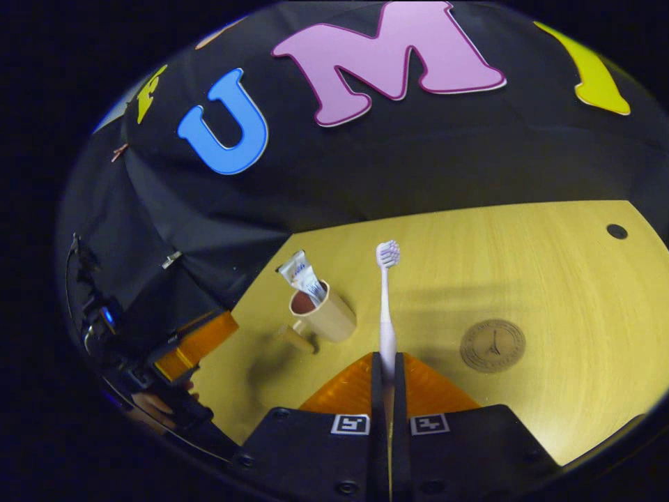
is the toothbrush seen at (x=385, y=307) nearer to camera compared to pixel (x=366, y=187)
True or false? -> True
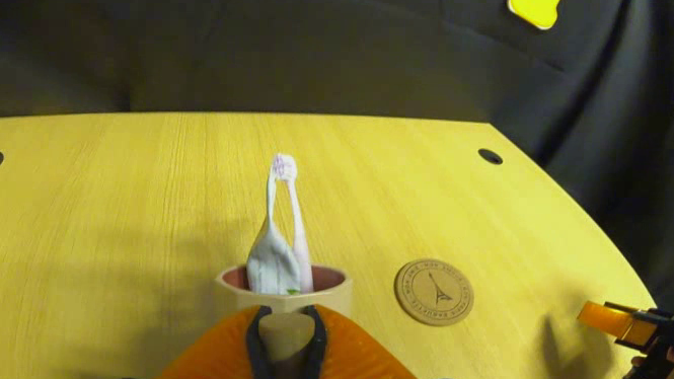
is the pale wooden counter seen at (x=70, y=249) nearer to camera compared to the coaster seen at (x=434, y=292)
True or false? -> True
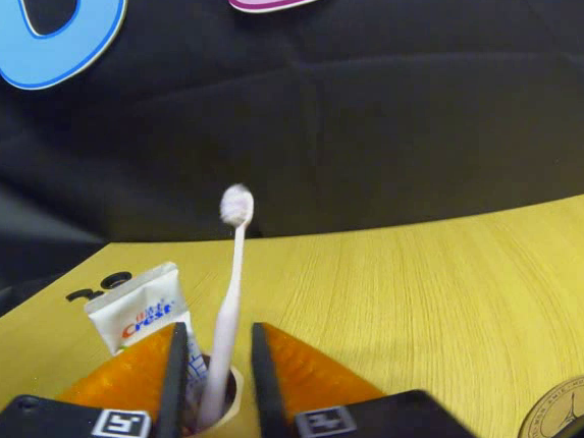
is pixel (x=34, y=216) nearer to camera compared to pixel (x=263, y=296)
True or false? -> False
